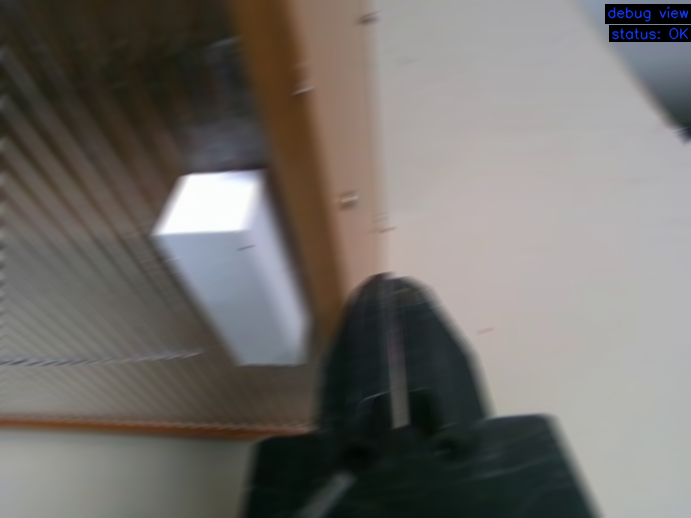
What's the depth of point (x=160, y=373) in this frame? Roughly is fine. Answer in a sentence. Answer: Relative to the camera, point (x=160, y=373) sits at a depth of 15 centimetres.
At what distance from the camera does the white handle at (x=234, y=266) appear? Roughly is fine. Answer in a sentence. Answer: Measured from the camera, the white handle at (x=234, y=266) is 8 centimetres away.
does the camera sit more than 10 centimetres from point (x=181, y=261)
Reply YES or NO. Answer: NO
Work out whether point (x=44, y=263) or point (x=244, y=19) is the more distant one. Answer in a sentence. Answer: Looking at point (x=44, y=263) and point (x=244, y=19), the one further back is point (x=44, y=263).
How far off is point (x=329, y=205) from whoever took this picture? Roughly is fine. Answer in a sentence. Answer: Looking through the camera, point (x=329, y=205) is about 9 centimetres away.
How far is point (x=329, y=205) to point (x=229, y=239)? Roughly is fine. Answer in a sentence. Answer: From point (x=329, y=205) to point (x=229, y=239) it is 2 centimetres.
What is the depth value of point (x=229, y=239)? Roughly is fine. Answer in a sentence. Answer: Point (x=229, y=239) appears at a camera distance of 7 centimetres.
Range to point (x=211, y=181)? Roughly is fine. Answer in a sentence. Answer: Measured from the camera, point (x=211, y=181) is 8 centimetres away.
